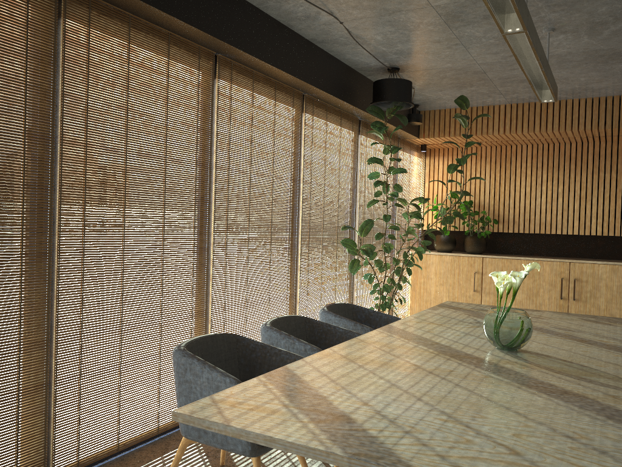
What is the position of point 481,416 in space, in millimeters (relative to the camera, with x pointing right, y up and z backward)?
(671, -718, -2113)

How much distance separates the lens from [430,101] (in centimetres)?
776

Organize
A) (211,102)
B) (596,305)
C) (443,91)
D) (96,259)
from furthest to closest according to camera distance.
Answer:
(596,305) > (443,91) > (211,102) > (96,259)

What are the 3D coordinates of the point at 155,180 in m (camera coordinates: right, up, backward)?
(-1.14, 0.39, -3.97)

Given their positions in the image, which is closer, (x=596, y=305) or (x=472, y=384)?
(x=472, y=384)

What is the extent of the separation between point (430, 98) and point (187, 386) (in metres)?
5.83

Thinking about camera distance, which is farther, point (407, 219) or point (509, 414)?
point (407, 219)

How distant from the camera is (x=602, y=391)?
8.20ft

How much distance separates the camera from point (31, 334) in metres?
3.16

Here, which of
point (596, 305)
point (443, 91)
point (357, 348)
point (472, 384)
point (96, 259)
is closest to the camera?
point (472, 384)

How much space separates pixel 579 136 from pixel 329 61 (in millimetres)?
4366

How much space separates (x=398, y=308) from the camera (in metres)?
8.62

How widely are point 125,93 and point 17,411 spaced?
6.93 feet

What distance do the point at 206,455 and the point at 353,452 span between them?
2.42 meters

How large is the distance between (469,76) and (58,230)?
502cm

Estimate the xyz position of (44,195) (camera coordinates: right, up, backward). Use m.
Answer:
(-1.58, 0.23, -3.20)

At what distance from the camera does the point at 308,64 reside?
5372 millimetres

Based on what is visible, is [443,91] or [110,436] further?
[443,91]

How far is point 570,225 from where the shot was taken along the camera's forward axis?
331 inches

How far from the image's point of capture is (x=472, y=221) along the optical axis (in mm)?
8633

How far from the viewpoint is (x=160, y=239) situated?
4.04m

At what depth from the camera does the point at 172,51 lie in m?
4.07

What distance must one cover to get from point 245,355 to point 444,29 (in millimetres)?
3457
